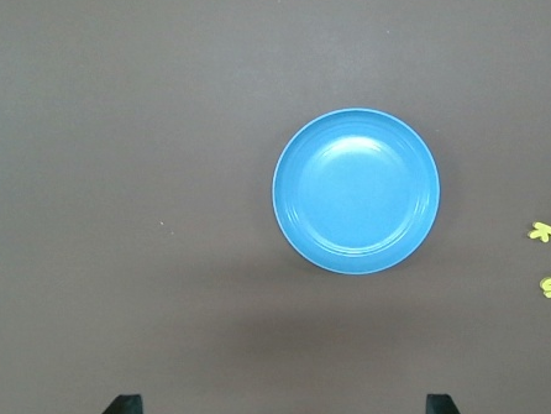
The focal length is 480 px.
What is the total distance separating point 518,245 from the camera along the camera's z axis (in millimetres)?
575

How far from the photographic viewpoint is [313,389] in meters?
0.62

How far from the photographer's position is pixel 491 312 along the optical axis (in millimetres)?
588

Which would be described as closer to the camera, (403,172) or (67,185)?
(403,172)

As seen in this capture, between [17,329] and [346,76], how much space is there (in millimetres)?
533

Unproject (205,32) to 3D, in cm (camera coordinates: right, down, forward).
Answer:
(-8.1, -20.6, 58.1)

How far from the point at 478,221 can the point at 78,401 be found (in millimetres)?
576

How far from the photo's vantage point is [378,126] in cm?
56.3

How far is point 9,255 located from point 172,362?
249 millimetres

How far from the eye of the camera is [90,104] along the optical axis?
60.4 cm

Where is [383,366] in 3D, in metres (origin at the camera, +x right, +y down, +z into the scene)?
(0.141, 0.208, 0.609)

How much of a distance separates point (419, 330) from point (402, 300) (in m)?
0.05

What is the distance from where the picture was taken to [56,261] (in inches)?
24.90

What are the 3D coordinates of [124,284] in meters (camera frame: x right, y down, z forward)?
(-0.193, 0.100, 0.628)

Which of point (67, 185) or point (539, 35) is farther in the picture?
point (67, 185)

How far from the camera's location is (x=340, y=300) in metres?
0.60

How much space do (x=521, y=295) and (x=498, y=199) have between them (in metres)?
0.13

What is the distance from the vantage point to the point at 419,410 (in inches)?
24.02

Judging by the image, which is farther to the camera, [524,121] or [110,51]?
[110,51]

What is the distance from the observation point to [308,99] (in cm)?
57.9

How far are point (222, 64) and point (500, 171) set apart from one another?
0.36 metres
